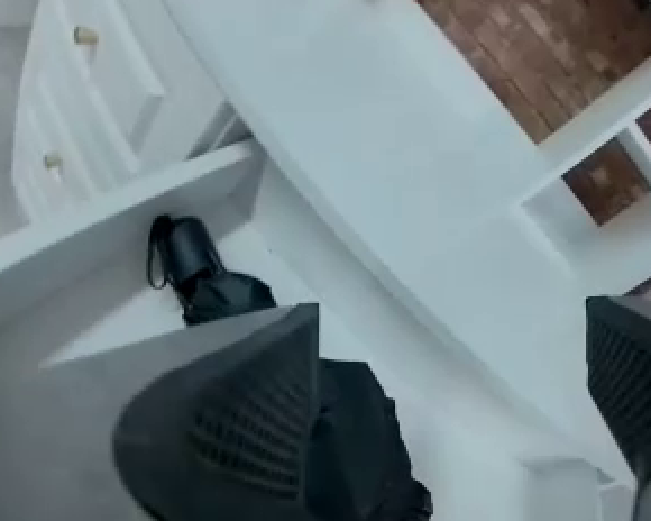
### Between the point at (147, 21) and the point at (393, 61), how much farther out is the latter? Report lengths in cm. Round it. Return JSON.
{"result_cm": 26}

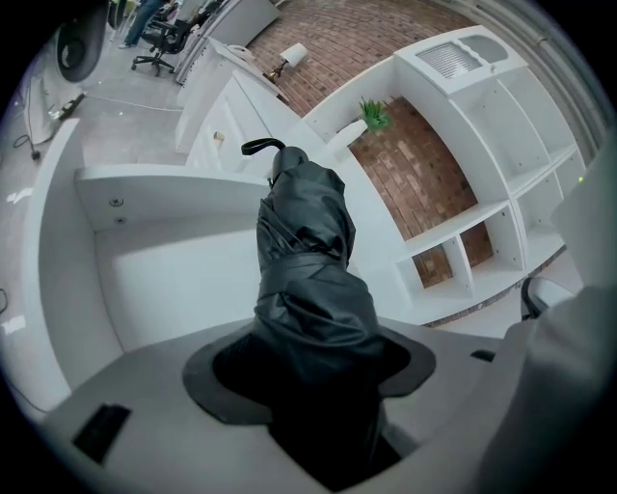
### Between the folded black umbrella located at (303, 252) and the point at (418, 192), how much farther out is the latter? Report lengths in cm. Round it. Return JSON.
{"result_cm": 53}

